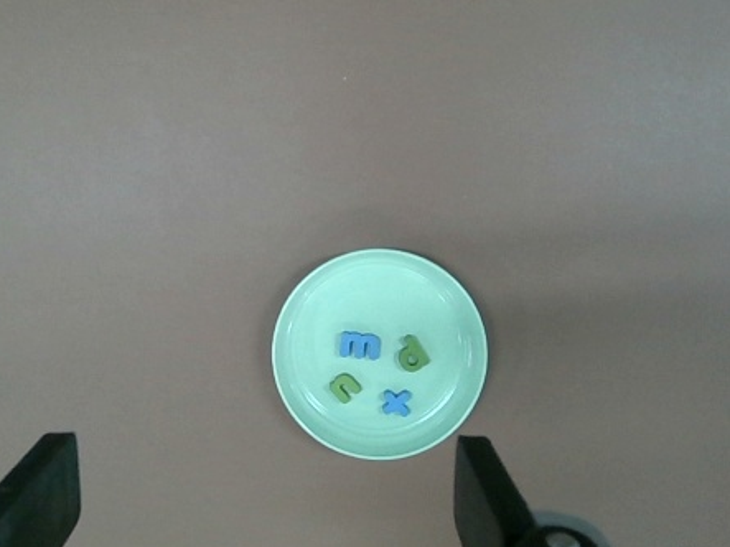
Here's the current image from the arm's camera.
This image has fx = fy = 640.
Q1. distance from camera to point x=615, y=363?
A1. 64.2 cm

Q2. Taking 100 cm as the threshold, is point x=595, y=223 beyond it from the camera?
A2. no

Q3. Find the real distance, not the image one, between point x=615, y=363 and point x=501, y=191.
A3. 19.8 cm

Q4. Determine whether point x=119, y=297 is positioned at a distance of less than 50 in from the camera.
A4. yes

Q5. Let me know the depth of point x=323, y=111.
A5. 60.3 cm

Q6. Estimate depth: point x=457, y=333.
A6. 62.5 cm

